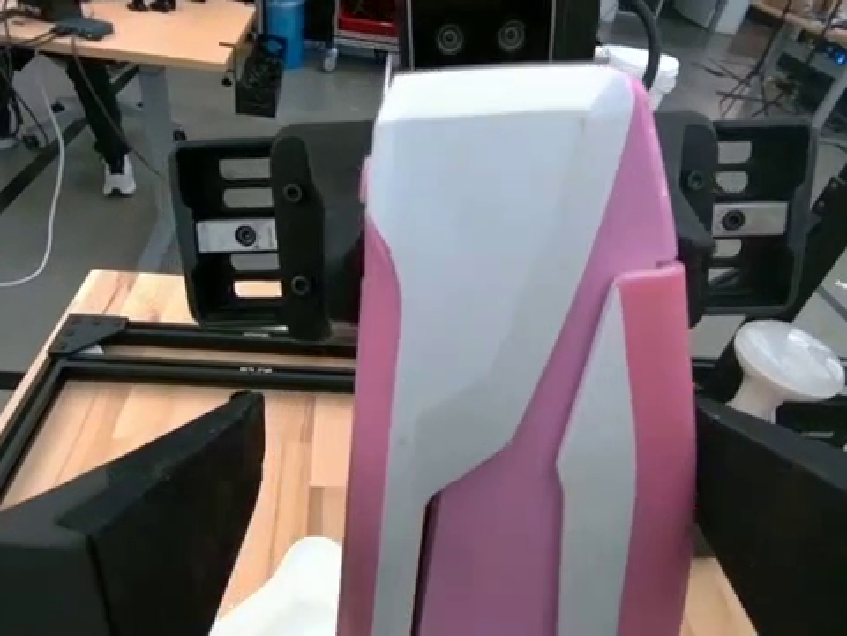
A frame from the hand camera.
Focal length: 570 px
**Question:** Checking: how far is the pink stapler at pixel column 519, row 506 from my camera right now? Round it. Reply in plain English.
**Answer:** The range from the camera to the pink stapler is 9 cm.

